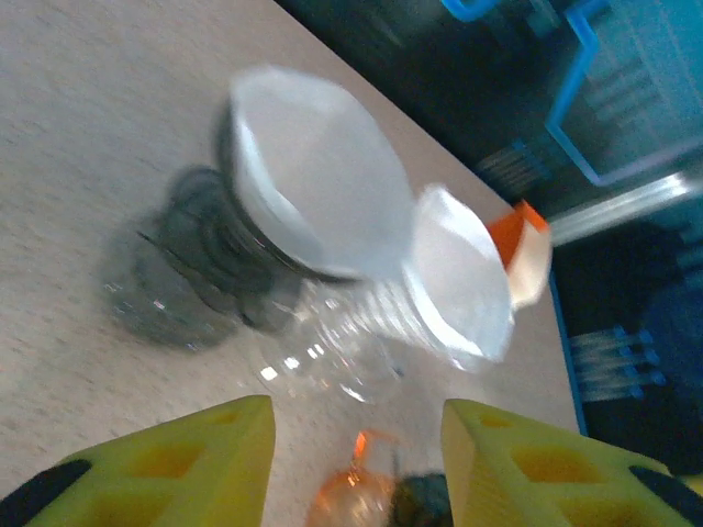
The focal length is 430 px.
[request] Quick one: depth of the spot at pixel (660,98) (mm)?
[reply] 670 mm
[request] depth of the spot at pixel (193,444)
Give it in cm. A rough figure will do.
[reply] 7 cm
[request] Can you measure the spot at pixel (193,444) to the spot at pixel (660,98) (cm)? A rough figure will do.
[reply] 84 cm
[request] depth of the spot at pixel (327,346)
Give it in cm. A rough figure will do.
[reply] 41 cm
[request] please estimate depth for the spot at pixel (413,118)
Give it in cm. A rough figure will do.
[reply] 72 cm
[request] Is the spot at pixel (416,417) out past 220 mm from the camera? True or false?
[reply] true
